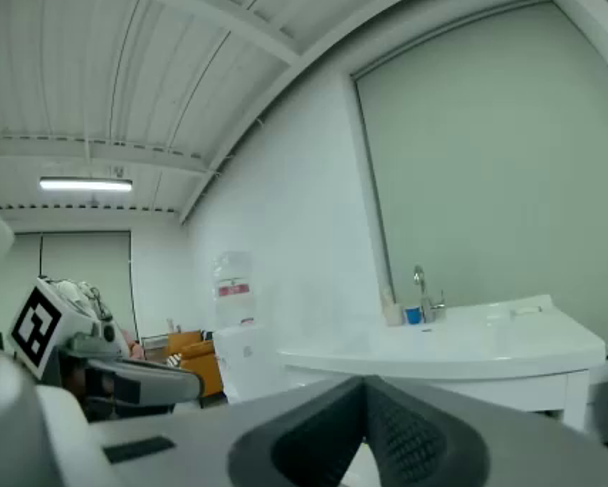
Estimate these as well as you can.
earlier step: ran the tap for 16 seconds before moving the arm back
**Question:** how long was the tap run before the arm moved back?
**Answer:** it was run for 16 seconds.

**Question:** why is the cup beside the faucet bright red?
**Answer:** it isn't red, the cup by the faucet is blue.

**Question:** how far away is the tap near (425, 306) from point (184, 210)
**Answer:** about 406.6 cm

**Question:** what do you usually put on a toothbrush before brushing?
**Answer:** toothpaste

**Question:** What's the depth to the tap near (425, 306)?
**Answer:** about 76.8 cm

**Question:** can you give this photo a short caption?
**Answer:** a robot gripper's view of a white room with a sink counter and a water dispenser by the wall.

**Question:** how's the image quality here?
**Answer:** it's a bit soft and hazy, with a greenish tint and wide-angle distortion.

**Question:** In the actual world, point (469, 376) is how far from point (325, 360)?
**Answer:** about 44.0 cm

